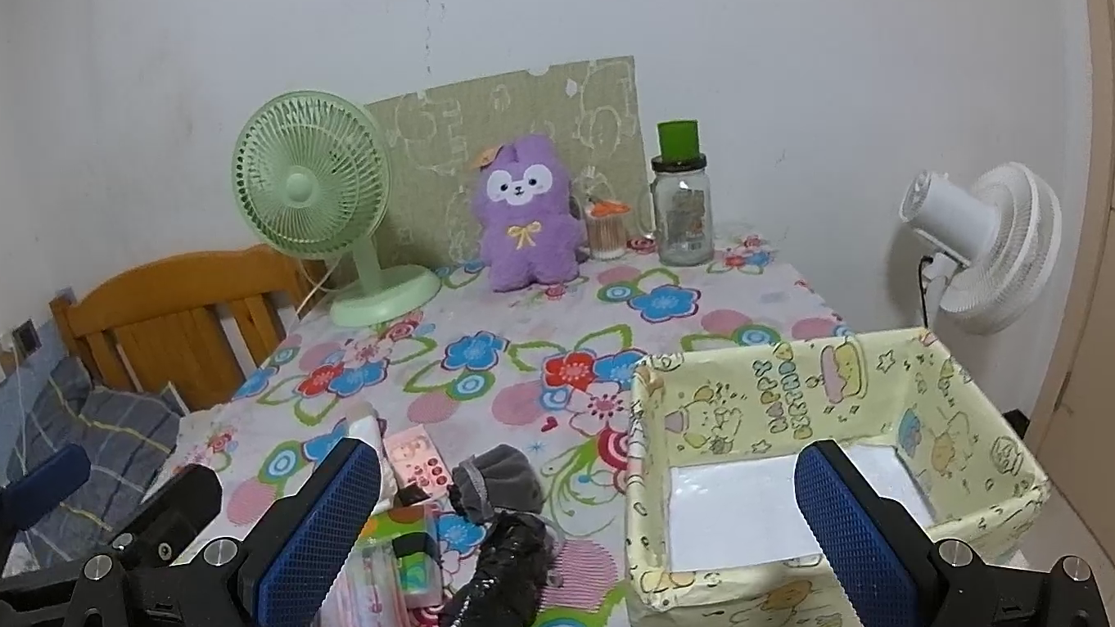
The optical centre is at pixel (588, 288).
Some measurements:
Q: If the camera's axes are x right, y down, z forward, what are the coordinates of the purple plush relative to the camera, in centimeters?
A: -7.4, -9.8, 64.8
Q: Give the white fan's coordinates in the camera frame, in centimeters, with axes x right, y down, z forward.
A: 61.6, -10.3, 57.7
